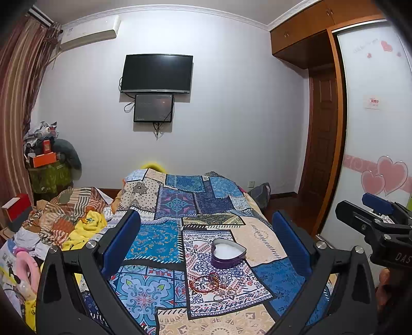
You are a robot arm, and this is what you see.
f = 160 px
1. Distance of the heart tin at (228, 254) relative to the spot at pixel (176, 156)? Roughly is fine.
1.4 meters
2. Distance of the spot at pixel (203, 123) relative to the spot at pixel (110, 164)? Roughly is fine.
1.1 meters
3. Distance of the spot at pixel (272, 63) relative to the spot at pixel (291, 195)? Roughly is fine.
1.9 meters
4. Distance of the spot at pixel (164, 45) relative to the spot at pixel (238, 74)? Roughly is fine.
0.9 meters
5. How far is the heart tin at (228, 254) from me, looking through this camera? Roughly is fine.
0.4 meters
